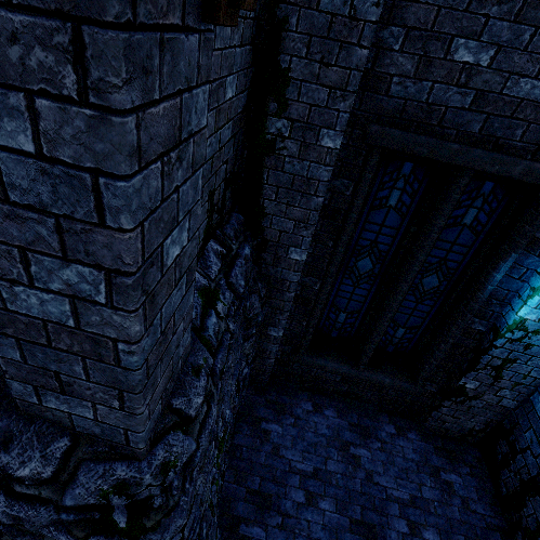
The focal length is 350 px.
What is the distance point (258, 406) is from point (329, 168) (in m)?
4.14

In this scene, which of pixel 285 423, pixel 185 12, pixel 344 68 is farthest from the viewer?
pixel 285 423

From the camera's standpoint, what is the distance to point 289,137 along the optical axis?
3.79m

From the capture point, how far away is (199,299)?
3126 mm

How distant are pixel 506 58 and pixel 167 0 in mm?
3644

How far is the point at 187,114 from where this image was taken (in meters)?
1.38

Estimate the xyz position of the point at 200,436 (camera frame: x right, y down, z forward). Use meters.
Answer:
(-0.55, 1.31, 2.67)

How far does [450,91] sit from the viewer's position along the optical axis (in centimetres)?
357

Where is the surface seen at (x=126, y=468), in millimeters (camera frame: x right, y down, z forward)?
(-867, 1191, 2030)

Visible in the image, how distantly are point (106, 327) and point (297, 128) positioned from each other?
304 centimetres

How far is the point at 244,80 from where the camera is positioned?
11.1 ft

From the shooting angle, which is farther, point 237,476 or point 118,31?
point 237,476

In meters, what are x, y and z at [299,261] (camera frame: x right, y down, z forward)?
(0.38, -0.11, 4.64)

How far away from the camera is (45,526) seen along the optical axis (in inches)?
86.6

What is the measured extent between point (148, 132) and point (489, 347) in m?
5.41

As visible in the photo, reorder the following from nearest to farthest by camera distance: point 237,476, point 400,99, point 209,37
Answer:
point 209,37 → point 400,99 → point 237,476

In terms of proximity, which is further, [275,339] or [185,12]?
[275,339]

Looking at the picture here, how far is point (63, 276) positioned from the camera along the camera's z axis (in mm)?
1307

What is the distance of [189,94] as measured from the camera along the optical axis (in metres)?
1.36

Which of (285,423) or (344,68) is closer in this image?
(344,68)

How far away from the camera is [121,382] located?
164 centimetres

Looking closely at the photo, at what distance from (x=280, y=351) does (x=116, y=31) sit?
564 cm

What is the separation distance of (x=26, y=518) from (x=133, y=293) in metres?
2.04
